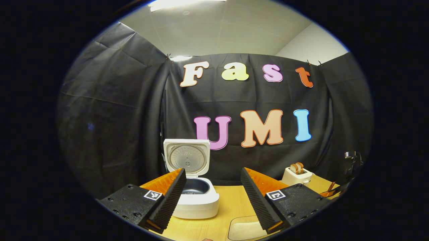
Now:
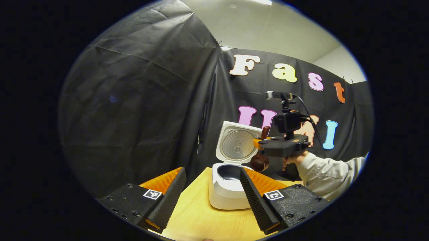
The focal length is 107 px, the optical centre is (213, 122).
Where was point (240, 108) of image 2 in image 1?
[195, 119]
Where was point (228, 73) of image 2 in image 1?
[179, 86]
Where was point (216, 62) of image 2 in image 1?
[166, 77]
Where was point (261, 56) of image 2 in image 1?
[210, 60]
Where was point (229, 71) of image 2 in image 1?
[179, 84]
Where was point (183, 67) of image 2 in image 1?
[125, 93]
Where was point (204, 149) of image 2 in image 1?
hidden
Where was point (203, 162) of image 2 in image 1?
hidden
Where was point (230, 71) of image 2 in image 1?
[181, 84]
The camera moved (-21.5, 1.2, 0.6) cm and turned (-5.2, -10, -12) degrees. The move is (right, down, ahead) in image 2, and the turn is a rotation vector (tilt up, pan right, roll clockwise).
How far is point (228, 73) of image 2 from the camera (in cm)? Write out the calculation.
Match in image 1: (179, 86)
Lens distortion: too large to triangulate
Depth ≈ 94.2 cm
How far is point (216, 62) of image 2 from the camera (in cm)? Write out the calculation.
Match in image 1: (166, 77)
Lens distortion: too large to triangulate
Depth ≈ 90.8 cm
